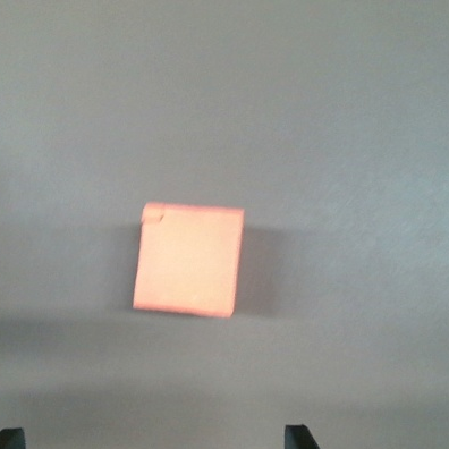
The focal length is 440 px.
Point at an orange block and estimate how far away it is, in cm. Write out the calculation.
Pixel: (191, 243)
Edges: (183, 312), (194, 206)
Apparent size = √((194 − 183)² + (312 − 206)²) = 107 px
Actual size ≈ 6.4 cm
Distance = focal length × actual size ÷ apparent size = 440 × 6.4 ÷ 107 = 26.3 cm
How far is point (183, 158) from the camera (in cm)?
32.2
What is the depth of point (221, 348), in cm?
31.7
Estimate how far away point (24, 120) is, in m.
0.34
